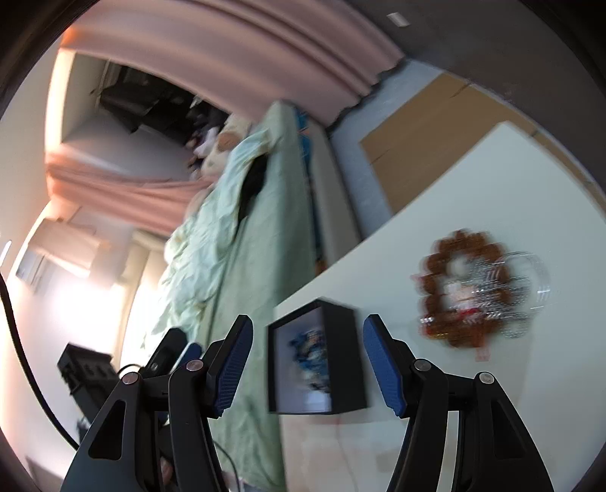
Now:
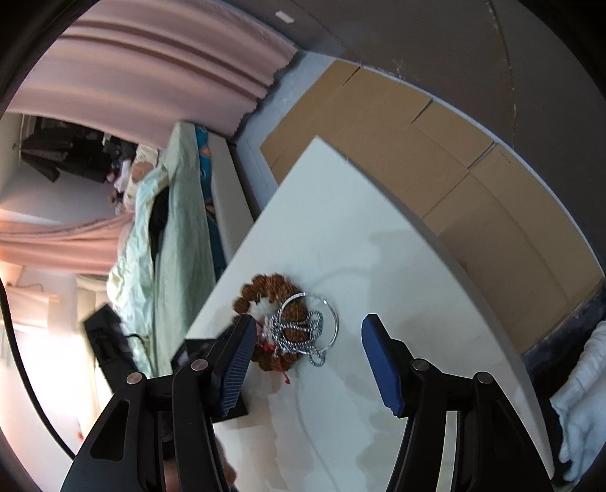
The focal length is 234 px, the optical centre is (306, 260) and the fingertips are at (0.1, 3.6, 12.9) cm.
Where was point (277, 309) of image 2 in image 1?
[479, 270]
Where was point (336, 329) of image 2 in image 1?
[544, 295]
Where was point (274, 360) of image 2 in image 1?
[471, 327]
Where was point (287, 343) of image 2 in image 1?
[493, 308]
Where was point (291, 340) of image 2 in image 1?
[499, 304]
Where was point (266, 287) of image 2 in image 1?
[468, 244]
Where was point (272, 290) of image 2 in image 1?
[476, 248]
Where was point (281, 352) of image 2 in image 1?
[486, 317]
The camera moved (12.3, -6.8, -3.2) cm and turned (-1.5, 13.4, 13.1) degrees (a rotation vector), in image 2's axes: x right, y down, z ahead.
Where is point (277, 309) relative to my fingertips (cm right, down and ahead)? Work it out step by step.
Match in image 1: (479, 270)
Lens distortion: too large to triangulate
Depth by eye ≈ 21.0 cm
Right of the camera = (x - centre x) × depth / focal length = (277 - 306) × 21.0 / 234 = -2.6 cm
Down from the camera = (y - centre y) × depth / focal length = (309 - 260) × 21.0 / 234 = 4.4 cm
Offset = (right, down, depth) - fingertips = (-2.6, 4.4, 21.0) - (0.1, 3.6, 12.9) = (-2.7, 0.8, 8.1) cm
Would the fingertips close on that exact spot? no
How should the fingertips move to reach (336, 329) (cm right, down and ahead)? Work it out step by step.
Match in image 1: (544, 295)
Lens distortion: too large to triangulate
Depth by eye ≈ 17.4 cm
Right of the camera ≈ 2.3 cm
Down from the camera ≈ 5.3 cm
Offset = (right, down, depth) - fingertips = (2.3, 5.3, 17.4) - (0.1, 3.6, 12.9) = (2.2, 1.7, 4.5) cm
Would the fingertips close on that exact spot? no
